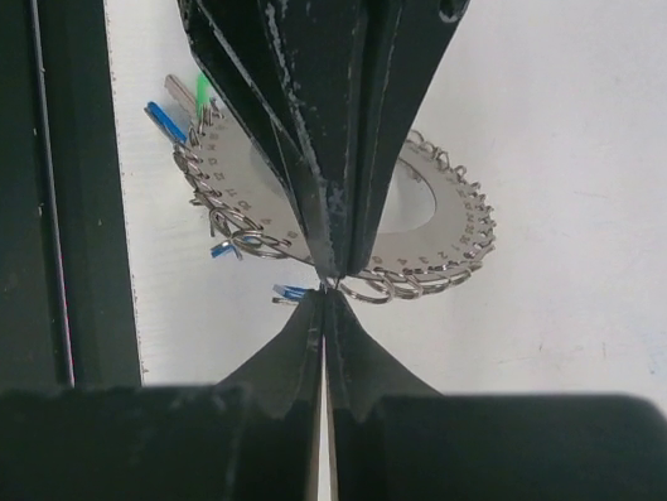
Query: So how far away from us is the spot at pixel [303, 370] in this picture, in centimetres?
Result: 8.8 centimetres or so.
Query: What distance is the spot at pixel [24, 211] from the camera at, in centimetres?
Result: Close to 23.9 centimetres.
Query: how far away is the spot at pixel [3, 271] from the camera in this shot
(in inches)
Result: It's roughly 9.3 inches from the lens.
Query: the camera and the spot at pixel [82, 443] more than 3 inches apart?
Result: Nope
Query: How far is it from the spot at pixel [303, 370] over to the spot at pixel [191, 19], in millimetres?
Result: approx 91 millimetres
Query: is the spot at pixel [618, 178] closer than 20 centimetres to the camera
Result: Nope
